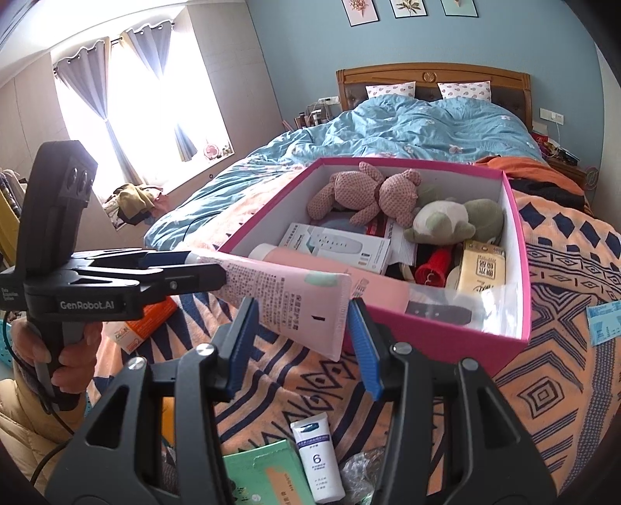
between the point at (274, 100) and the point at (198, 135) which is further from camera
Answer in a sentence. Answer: The point at (274, 100) is more distant.
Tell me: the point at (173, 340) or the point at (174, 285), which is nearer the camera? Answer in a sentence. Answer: The point at (174, 285) is closer to the camera.
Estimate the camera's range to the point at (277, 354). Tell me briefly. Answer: Roughly 24.9 centimetres.
